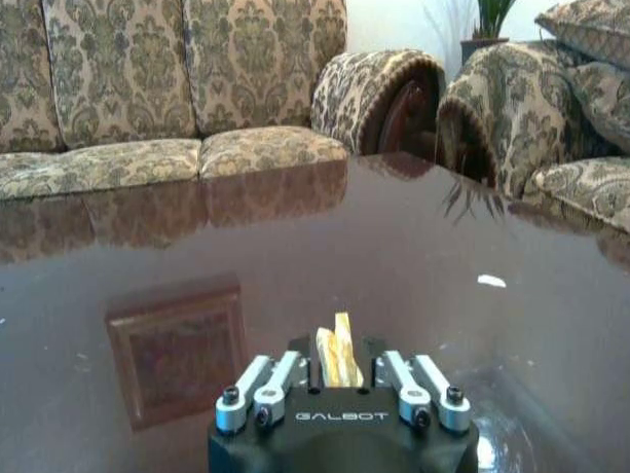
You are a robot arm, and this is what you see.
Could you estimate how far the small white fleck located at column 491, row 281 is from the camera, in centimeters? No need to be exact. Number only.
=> 30
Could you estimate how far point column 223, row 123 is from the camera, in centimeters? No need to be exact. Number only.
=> 149
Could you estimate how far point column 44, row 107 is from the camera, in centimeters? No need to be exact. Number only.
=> 131
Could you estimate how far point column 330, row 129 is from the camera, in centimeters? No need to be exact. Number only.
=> 135
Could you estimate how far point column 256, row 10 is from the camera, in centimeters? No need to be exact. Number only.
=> 147
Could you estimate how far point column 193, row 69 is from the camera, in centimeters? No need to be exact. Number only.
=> 145
